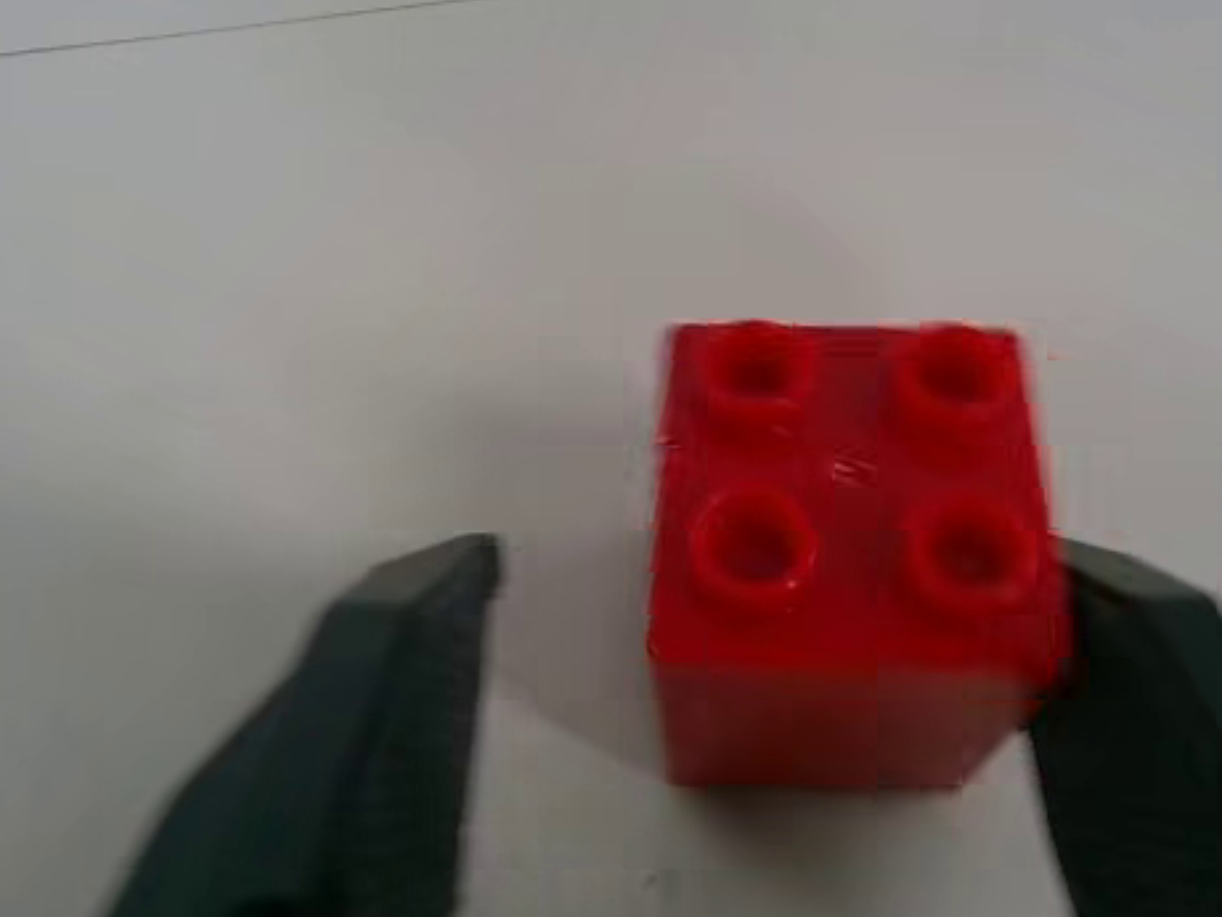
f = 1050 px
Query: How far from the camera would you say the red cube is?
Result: The depth is 8.2 cm.
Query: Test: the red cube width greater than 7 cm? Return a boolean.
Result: false
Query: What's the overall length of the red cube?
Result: I make the red cube about 4.4 cm.
